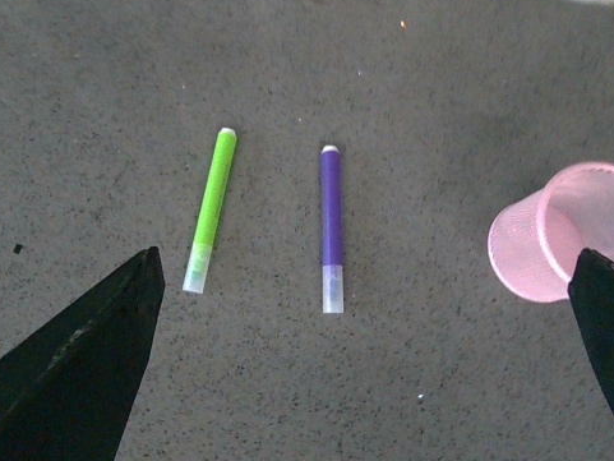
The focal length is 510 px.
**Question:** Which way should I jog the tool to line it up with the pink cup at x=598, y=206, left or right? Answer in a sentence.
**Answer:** The pink cup at x=598, y=206 lies to the gripper's right.

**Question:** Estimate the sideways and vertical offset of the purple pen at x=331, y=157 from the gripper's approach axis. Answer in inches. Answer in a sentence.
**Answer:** The in-plane displacement from the gripper axis to the purple pen at x=331, y=157 amounts to 0.2 in to the right and 5.3 in down.

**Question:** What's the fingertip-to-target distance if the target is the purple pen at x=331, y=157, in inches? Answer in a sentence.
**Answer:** Measured at the fingertips, my distance to the purple pen at x=331, y=157 is 12.2 in.

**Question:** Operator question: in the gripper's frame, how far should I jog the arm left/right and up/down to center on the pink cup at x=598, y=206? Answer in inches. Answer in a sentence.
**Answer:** To center the pink cup at x=598, y=206 on the tool axis, the gripper moves 7.6 in to the right and 5.5 in down.

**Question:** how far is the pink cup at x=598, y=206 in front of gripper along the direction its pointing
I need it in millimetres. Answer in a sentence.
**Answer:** Ignoring sideways offset, the pink cup at x=598, y=206 is ahead of the fingertips along the gripper's pointing direction by 220 mm.

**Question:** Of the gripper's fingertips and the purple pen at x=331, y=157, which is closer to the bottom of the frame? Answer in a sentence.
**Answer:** The gripper's fingertips are nearer the bottom of the frame than the purple pen at x=331, y=157.

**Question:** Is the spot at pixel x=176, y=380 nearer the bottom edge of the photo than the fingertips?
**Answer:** Yes.

